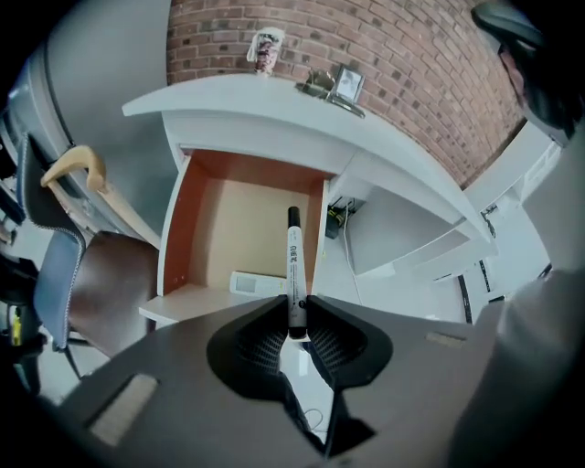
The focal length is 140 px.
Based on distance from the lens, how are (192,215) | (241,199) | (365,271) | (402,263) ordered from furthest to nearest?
(402,263) > (365,271) > (241,199) > (192,215)

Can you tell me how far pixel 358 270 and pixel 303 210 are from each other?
70.4 cm

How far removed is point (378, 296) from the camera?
2.691ft

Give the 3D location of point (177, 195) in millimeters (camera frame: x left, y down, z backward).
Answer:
(219, -66, -209)

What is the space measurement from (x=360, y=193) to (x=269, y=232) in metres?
0.684

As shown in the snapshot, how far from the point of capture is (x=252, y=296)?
0.967ft

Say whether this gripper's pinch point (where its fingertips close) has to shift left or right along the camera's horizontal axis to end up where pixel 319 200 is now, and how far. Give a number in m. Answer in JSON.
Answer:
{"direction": "right", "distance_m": 0.044}

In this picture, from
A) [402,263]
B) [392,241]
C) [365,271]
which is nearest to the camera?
[392,241]

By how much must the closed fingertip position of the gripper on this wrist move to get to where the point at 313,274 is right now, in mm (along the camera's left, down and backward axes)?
(-28, 31, -145)

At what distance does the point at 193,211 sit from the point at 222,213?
6.9 cm

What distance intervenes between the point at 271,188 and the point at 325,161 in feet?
0.565

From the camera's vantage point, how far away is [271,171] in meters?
0.281

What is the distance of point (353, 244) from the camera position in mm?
939

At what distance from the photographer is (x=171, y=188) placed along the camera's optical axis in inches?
24.09

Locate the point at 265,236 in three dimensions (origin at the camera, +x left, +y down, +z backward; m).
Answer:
(0.073, 0.014, -0.333)

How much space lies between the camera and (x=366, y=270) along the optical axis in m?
0.787

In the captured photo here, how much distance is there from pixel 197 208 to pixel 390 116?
0.891 m

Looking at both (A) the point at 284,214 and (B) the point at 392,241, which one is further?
(B) the point at 392,241

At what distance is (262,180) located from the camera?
321mm

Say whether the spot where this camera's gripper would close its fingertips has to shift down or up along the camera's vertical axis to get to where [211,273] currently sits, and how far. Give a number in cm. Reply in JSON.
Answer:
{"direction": "down", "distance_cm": 5.0}

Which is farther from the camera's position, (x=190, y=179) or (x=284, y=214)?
(x=284, y=214)

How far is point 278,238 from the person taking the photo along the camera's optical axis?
33.9cm

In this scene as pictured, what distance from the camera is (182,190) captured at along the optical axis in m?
0.219

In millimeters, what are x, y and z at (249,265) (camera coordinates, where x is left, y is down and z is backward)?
(108, 83, -315)

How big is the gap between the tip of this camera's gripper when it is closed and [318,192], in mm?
242

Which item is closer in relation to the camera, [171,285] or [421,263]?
[171,285]

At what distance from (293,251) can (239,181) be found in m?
0.293
